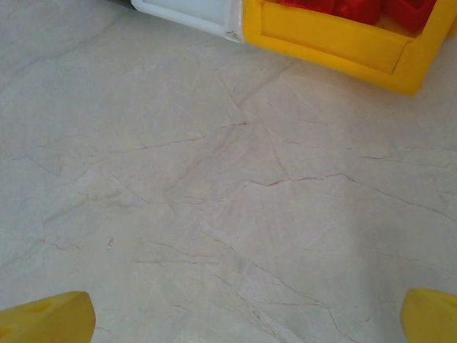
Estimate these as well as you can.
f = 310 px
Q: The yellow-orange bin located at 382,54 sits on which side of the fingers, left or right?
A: Right
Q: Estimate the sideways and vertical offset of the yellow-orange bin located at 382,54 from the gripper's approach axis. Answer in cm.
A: 7.5 cm to the right / 6.5 cm up
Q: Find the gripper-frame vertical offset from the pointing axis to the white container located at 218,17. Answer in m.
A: 0.086 m up
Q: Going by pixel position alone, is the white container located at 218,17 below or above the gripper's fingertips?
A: Above
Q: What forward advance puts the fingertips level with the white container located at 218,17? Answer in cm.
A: Approx. 18.1 cm
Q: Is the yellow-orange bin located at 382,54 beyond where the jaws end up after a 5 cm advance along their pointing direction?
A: Yes
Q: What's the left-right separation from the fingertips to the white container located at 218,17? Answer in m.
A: 0.019 m to the left
